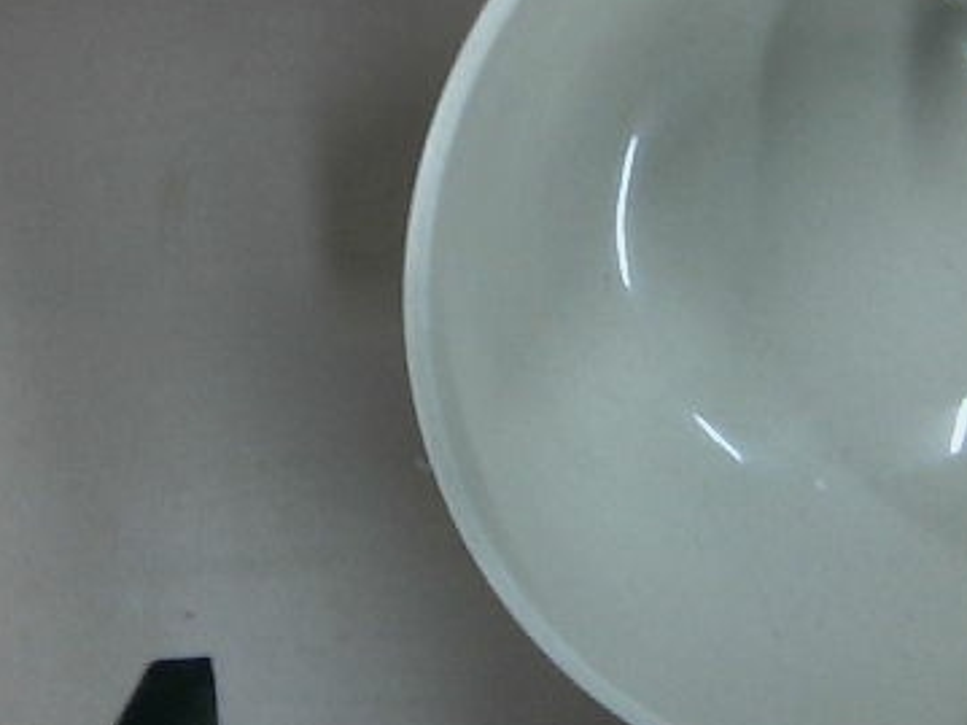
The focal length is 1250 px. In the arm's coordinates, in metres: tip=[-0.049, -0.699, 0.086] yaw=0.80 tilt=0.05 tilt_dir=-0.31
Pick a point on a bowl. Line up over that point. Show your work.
Bowl: pixel (879, 265)
Going straight down, the gripper lands at: (567, 544)
Offset right in the picture ≈ 0.061 m
Offset up in the picture ≈ 0.038 m
Picture right, in the arm's axes = (cos(yaw), sin(yaw)) = (cos(0.80), sin(0.80)) = (0.697, 0.717)
Picture up, in the arm's axes = (-sin(yaw), cos(yaw)) = (-0.717, 0.697)
Move = offset right × picture right + offset up × picture up = 0.061 × (0.697, 0.717) + 0.038 × (-0.717, 0.697) = (0.015, 0.070) m
Goal = tip + move = (-0.049, -0.699) + (0.015, 0.070) = (-0.034, -0.629) m
Distance to move = √(0.015² + 0.070²) = 0.072 m
Already lined up (within 0.02 m)? 0.072 ≥ 0.02, so no
